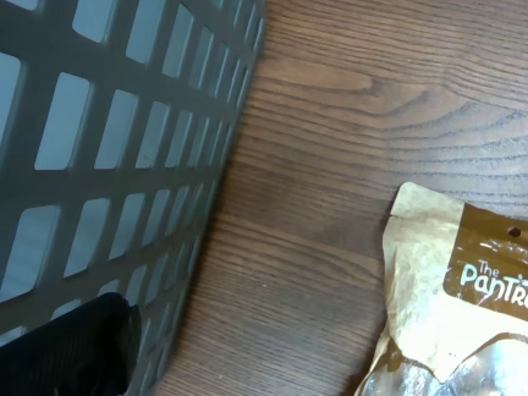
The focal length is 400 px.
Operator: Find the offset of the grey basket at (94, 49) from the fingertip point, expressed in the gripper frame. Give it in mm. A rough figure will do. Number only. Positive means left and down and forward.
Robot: (64, -55, 46)
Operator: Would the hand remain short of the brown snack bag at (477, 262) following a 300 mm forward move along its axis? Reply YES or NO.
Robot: NO
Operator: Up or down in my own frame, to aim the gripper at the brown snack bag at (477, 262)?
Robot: down
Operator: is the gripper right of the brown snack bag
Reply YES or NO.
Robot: NO
